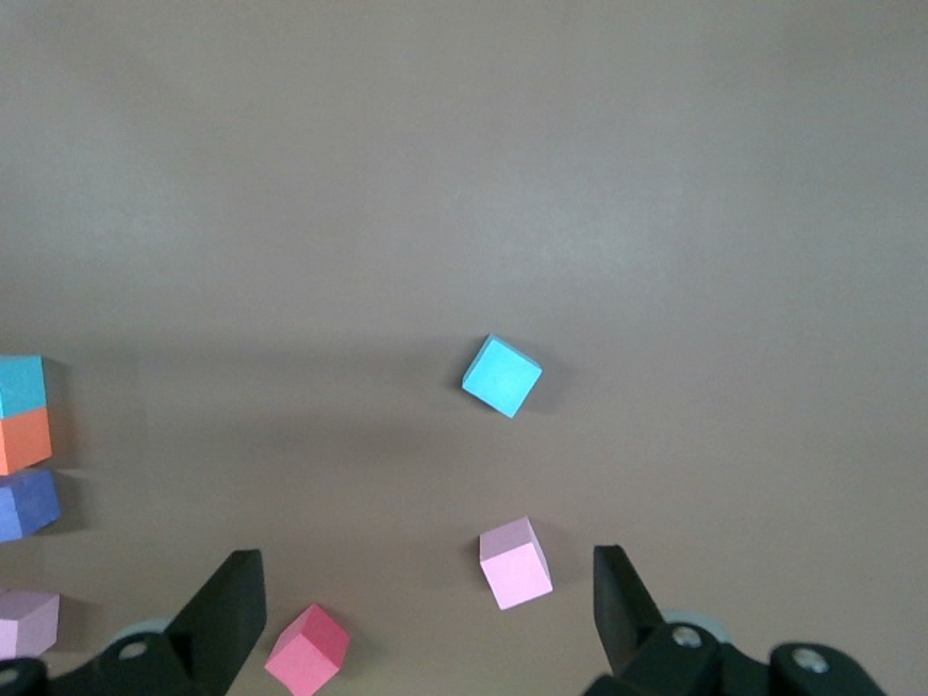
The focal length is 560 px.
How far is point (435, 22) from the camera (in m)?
0.579
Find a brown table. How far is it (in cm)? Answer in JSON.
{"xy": [434, 174], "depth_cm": 59.8}
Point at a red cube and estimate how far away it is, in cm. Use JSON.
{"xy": [308, 650], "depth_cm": 60.4}
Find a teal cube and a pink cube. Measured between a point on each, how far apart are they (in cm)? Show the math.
Teal cube: pixel (502, 377), depth ~ 56.7 cm
Pink cube: pixel (515, 561), depth ~ 58.5 cm
Difference in the image plane ~ 19.4 cm
Depth difference = 58.5 - 56.7 = 1.8 cm
Straight-line distance = sqrt(difference in the image plane**2 + depth difference**2) = sqrt(19.4**2 + 1.8**2) = 19.5 cm
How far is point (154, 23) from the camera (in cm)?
58.2
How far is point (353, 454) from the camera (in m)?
0.637
